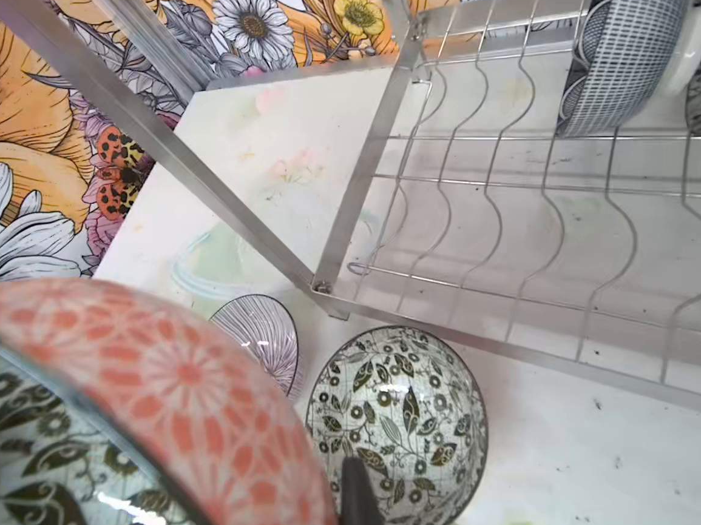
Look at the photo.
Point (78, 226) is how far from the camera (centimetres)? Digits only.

59.4

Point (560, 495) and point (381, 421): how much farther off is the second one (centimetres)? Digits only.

4.9

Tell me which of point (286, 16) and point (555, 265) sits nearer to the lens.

point (555, 265)

